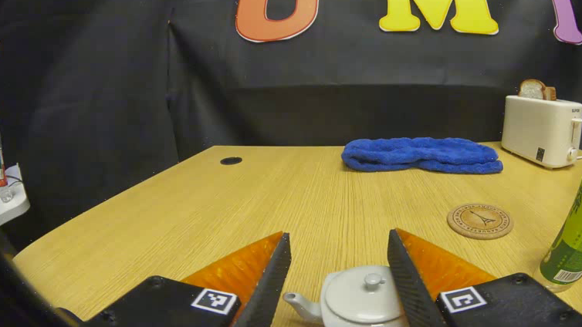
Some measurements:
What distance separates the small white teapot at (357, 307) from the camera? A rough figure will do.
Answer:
That's 4 in.
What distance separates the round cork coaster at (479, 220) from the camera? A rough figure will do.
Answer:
That's 9 in.
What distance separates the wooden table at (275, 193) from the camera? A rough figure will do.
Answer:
That's 16 in.
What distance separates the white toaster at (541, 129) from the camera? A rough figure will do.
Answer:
That's 12 in.
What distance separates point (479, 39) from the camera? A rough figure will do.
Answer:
That's 17 in.
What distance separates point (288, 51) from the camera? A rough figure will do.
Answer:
That's 25 in.
